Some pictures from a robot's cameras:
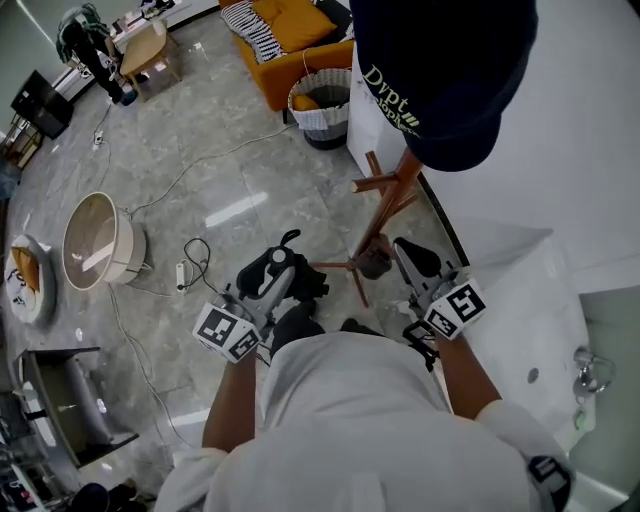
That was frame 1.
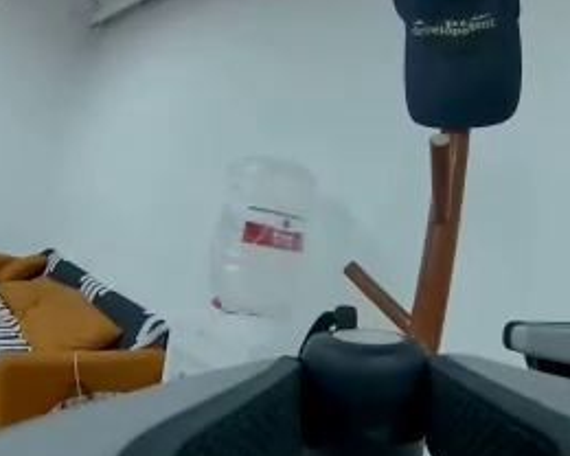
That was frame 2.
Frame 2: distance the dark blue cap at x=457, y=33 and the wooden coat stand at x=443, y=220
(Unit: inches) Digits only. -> 7.2
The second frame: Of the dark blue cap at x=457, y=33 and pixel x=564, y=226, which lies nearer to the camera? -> dark blue cap at x=457, y=33
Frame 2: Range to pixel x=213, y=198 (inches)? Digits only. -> 57.1
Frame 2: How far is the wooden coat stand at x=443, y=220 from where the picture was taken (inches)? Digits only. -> 11.1
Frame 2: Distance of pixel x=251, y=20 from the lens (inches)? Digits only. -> 64.2
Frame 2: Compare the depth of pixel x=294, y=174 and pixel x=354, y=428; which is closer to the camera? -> pixel x=354, y=428
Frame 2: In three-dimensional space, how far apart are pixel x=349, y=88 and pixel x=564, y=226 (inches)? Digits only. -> 34.8
